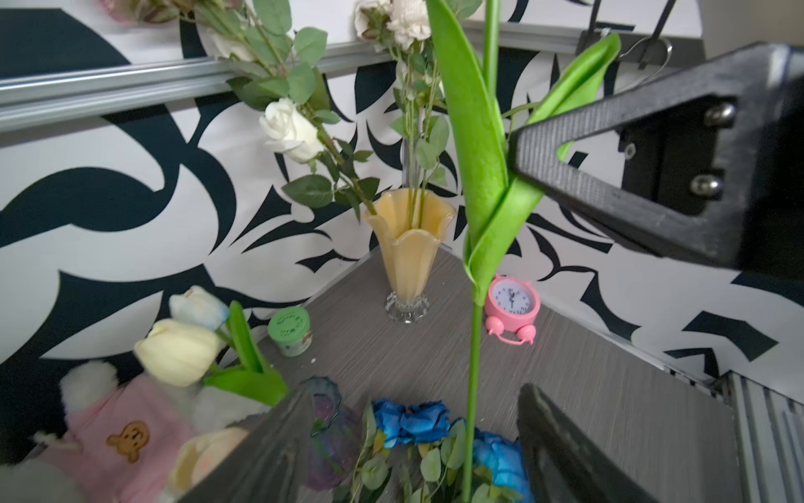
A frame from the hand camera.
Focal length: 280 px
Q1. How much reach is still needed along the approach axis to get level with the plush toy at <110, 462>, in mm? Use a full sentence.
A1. The approach-axis offset between the TCP and the plush toy at <110, 462> is 116 millimeters.

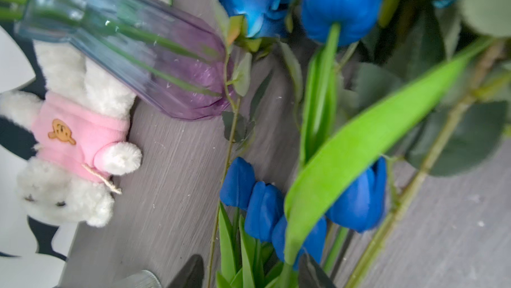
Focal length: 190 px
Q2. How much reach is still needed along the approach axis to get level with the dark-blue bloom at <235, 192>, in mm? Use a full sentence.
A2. The approach-axis offset between the TCP and the dark-blue bloom at <235, 192> is 68 millimeters.

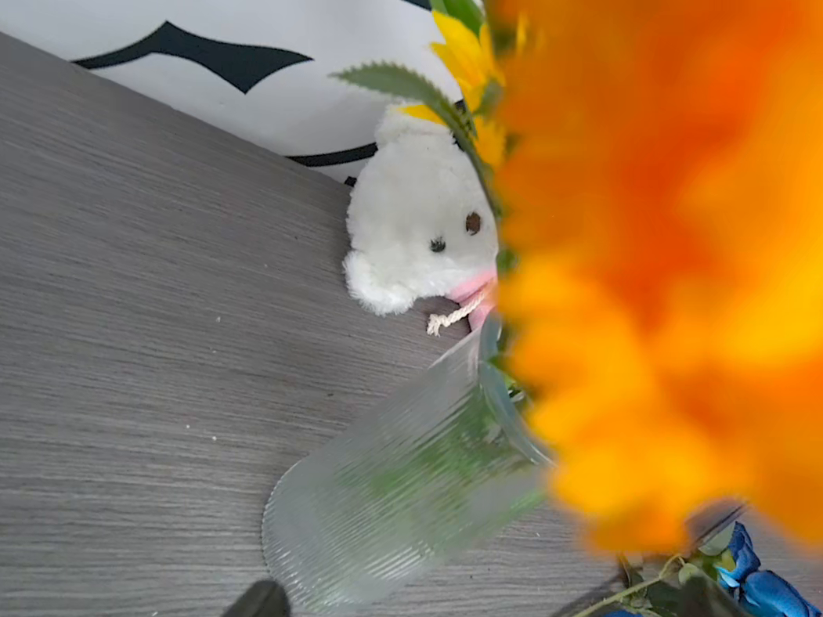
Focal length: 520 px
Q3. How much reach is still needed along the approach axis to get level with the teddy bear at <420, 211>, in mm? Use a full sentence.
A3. The approach-axis offset between the TCP and the teddy bear at <420, 211> is 306 millimeters.

